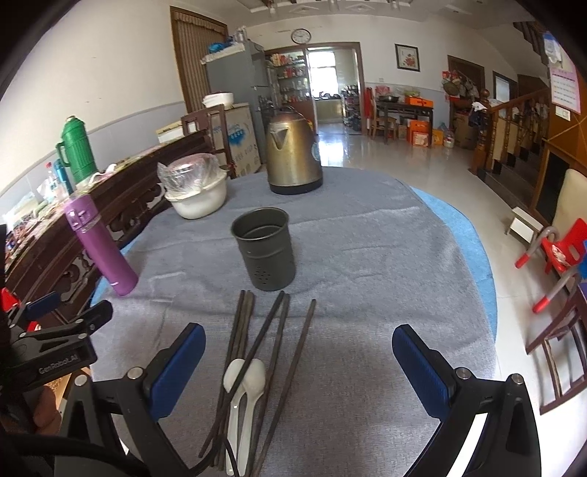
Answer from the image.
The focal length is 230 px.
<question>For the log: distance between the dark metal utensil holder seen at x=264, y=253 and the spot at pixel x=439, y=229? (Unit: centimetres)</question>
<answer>Approximately 34.0 cm.</answer>
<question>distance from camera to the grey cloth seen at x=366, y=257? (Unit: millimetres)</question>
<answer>Maybe 370 mm.</answer>
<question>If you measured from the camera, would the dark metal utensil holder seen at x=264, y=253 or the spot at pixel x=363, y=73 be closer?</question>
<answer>The dark metal utensil holder seen at x=264, y=253 is nearer the lens.</answer>
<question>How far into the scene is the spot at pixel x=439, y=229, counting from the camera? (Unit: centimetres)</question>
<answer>Around 38.1 cm.</answer>
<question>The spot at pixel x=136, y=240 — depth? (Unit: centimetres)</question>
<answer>Roughly 53.4 cm from the viewpoint.</answer>
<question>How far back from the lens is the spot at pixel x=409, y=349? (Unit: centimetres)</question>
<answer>8.6 cm, roughly.</answer>
